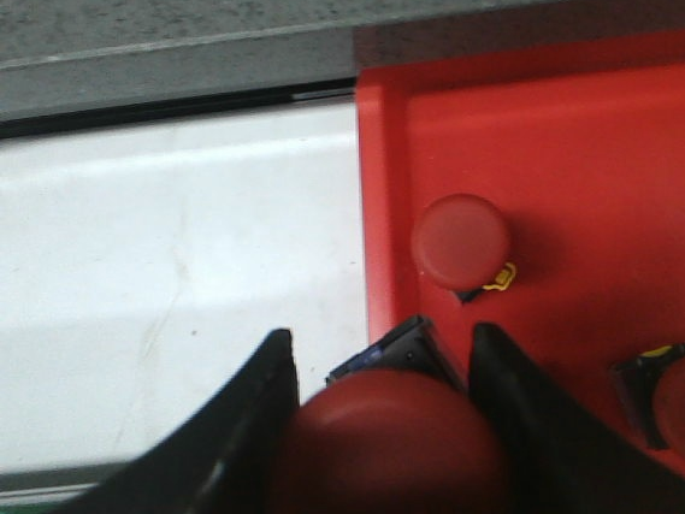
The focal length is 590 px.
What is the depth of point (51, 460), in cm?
29.7
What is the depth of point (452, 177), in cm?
30.9
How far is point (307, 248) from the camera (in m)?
0.31
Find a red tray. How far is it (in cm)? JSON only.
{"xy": [626, 141], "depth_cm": 30.4}
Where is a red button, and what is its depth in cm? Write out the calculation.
Pixel: (391, 435)
Endpoints: (284, 441), (497, 441)
Apparent size = 497 − 284 = 213 px
True size ≈ 3.2 cm
Distance = focal length × true size / apparent size = 590 × 3.2 / 213 = 8.9 cm
